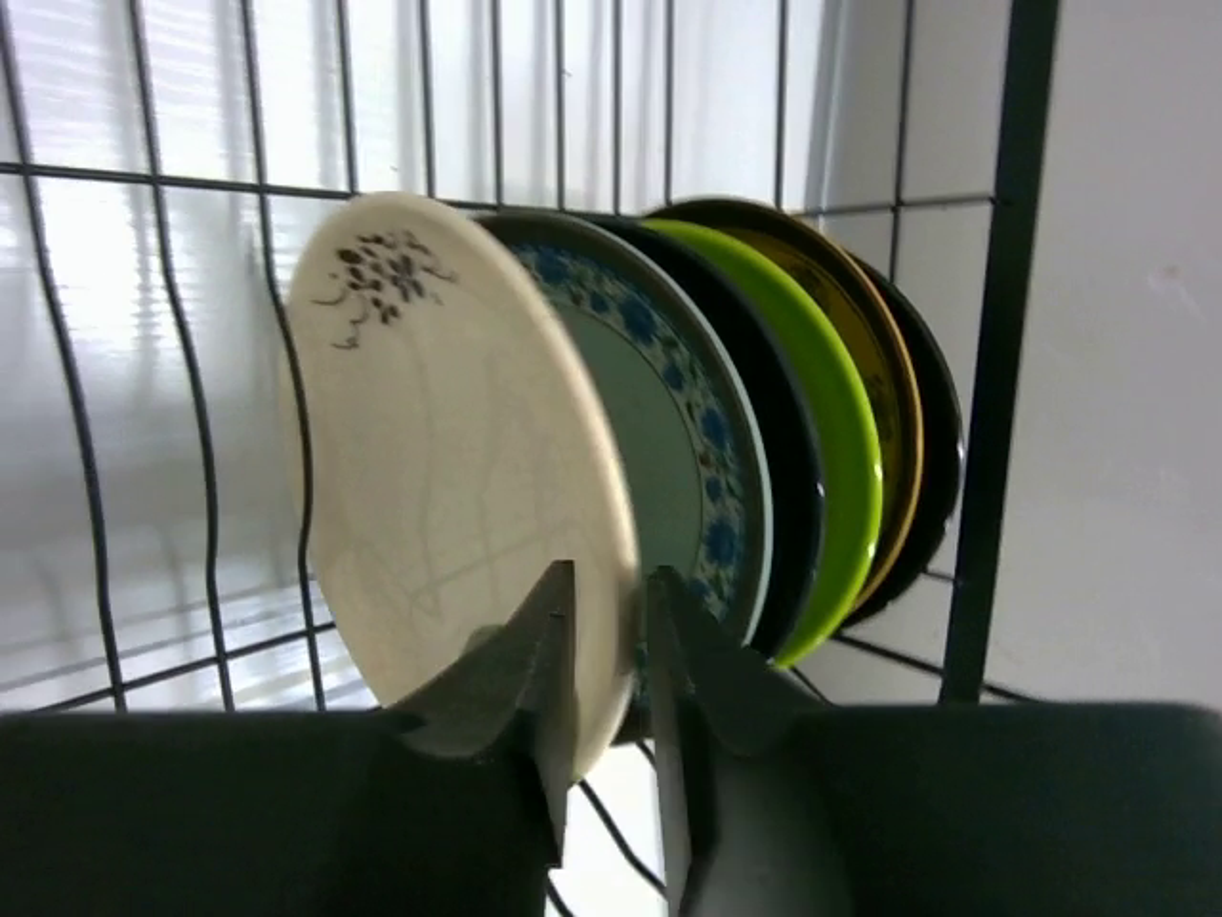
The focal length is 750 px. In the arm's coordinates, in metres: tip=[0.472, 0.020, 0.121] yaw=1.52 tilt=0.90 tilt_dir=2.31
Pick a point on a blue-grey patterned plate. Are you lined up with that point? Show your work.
Blue-grey patterned plate: at (669, 383)
Going straight down, the gripper lands at: (337, 454)
Error right in the picture ≈ 0.039 m
Error up in the picture ≈ 0.032 m
Picture right, in the arm's axes = (cos(yaw), sin(yaw)) = (cos(1.52), sin(1.52)) = (0.051, 0.999)
Picture up, in the arm's axes = (-sin(yaw), cos(yaw)) = (-0.999, 0.051)
Move = error right × picture right + error up × picture up = 0.039 × (0.051, 0.999) + 0.032 × (-0.999, 0.051) = (-0.030, 0.041) m
Goal = tip + move = (0.472, 0.020) + (-0.030, 0.041) = (0.442, 0.061) m
Length of the move = √((-0.030)² + 0.041²) = 0.051 m
Lined up (within 0.02 m)? 0.051 ≥ 0.02, so no
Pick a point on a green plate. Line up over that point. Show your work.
Green plate: at (833, 386)
Going straight down, the gripper lands at: (337, 454)
Error right in the picture ≈ 0.079 m
Error up in the picture ≈ 0.029 m
Picture right, in the arm's axes = (cos(yaw), sin(yaw)) = (cos(1.52), sin(1.52)) = (0.051, 0.999)
Picture up, in the arm's axes = (-sin(yaw), cos(yaw)) = (-0.999, 0.051)
Move = error right × picture right + error up × picture up = 0.079 × (0.051, 0.999) + 0.029 × (-0.999, 0.051) = (-0.025, 0.080) m
Goal = tip + move = (0.472, 0.020) + (-0.025, 0.080) = (0.447, 0.100) m
Length of the move = √((-0.025)² + 0.080²) = 0.084 m
Lined up to begin with (within 0.02 m)? 0.084 ≥ 0.02, so no
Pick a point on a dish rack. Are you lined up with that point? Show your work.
Dish rack: at (1012, 295)
Going straight down, the gripper lands at: (337, 454)
Error right in the picture ≈ 0.172 m
Error up in the picture ≈ 0.050 m
Picture right, in the arm's axes = (cos(yaw), sin(yaw)) = (cos(1.52), sin(1.52)) = (0.051, 0.999)
Picture up, in the arm's axes = (-sin(yaw), cos(yaw)) = (-0.999, 0.051)
Move = error right × picture right + error up × picture up = 0.172 × (0.051, 0.999) + 0.050 × (-0.999, 0.051) = (-0.041, 0.174) m
Goal = tip + move = (0.472, 0.020) + (-0.041, 0.174) = (0.431, 0.194) m
Length of the move = √((-0.041)² + 0.174²) = 0.179 m
Lined up (within 0.02 m)? 0.179 ≥ 0.02, so no
